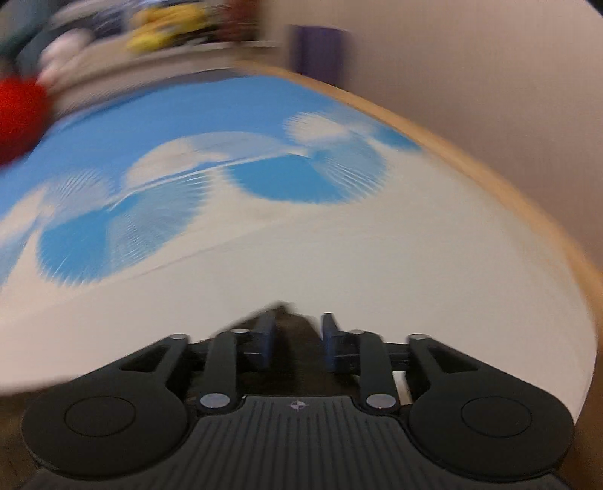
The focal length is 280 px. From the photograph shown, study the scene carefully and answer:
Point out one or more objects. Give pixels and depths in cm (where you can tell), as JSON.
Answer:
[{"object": "brown pants", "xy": [294, 332]}, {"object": "white sheet", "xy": [414, 271], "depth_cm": 31.2}]

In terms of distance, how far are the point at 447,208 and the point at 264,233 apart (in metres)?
0.285

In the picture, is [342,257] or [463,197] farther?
[463,197]

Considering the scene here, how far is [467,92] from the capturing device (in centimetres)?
68.3

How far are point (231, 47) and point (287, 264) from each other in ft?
4.164

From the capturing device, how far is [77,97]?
832mm

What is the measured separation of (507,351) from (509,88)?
0.790 metres

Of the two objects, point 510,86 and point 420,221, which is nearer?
point 420,221

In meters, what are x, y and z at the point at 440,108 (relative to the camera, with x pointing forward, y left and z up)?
(0.802, -0.495, 0.504)

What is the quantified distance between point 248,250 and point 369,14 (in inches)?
44.95

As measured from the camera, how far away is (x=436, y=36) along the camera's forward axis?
0.668 metres

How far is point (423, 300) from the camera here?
283 mm

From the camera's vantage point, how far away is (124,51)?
1.020 meters

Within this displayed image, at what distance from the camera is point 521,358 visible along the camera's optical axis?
21.5 cm

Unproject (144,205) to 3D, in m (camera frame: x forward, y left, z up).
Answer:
(0.397, 0.240, 0.076)

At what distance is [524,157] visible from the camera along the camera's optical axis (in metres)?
0.611

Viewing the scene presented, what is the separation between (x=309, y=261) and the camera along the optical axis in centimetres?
32.9

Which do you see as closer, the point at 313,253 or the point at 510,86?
the point at 313,253
